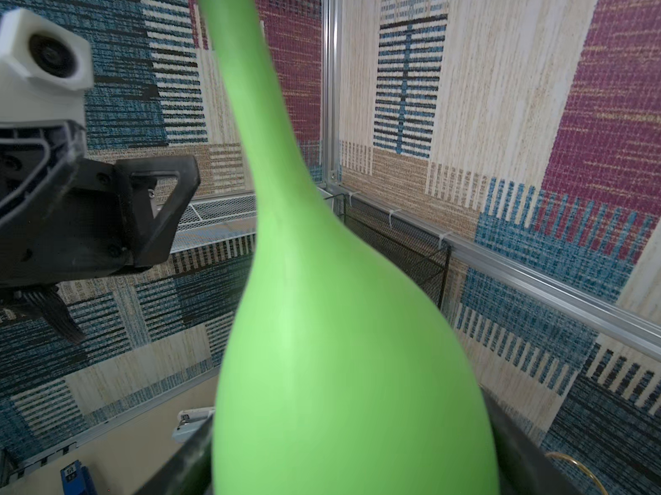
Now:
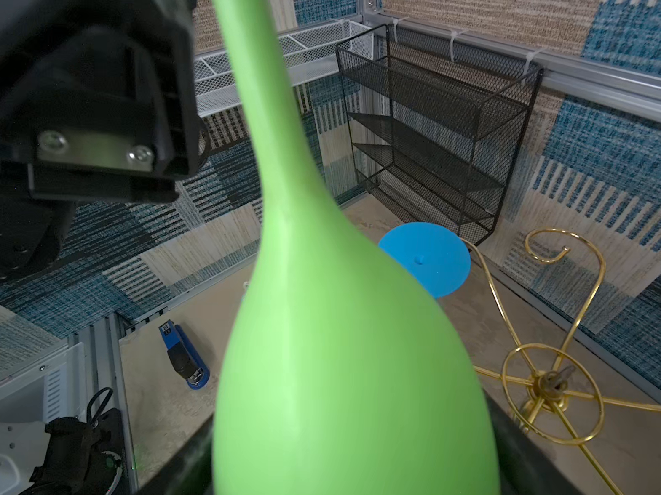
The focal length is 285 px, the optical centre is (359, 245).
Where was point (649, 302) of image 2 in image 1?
[557, 437]
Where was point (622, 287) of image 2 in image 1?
[536, 422]
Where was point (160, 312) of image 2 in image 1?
[65, 449]
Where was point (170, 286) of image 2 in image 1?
[88, 414]
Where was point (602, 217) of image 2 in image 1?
[509, 357]
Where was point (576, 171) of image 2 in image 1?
[485, 317]
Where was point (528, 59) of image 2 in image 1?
[440, 238]
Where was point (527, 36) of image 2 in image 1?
[440, 221]
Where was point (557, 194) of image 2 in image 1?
[475, 334]
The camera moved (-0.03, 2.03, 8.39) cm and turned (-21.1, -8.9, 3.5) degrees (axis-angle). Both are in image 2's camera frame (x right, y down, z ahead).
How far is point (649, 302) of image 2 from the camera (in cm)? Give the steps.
Match in image 1: (557, 437)
Lens distortion: small, but non-square pixels can throw off triangulation
Depth ≈ 43.9 cm
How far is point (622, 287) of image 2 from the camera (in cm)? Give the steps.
Match in image 1: (536, 422)
Lens distortion: small, but non-square pixels can throw off triangulation
Depth ≈ 46.1 cm
